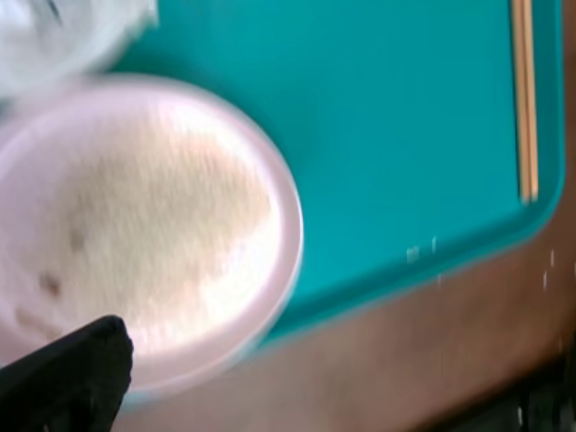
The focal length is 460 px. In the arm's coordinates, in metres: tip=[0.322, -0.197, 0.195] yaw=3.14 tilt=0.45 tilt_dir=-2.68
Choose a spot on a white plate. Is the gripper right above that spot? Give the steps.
White plate: pixel (3, 172)
Where the gripper would land: (218, 156)
Error right in the picture ~ -0.105 m
Error up in the picture ~ 0.001 m
Picture right, in the arm's axes = (cos(yaw), sin(yaw)) = (cos(3.14), sin(3.14)) = (-1.000, 0.002)
Picture up, in the arm's axes = (-sin(yaw), cos(yaw)) = (-0.002, -1.000)
Move = error right * picture right + error up * picture up = -0.105 * (-1.000, 0.002) + 0.001 * (-0.002, -1.000) = (0.105, -0.001) m
Goal = tip + move = (0.322, -0.197) + (0.105, -0.001) = (0.427, -0.198) m
Distance to move = sqrt(0.105**2 + (-0.001)**2) = 0.105 m
Lined up (within 0.02 m)? 0.105 >= 0.02, so no
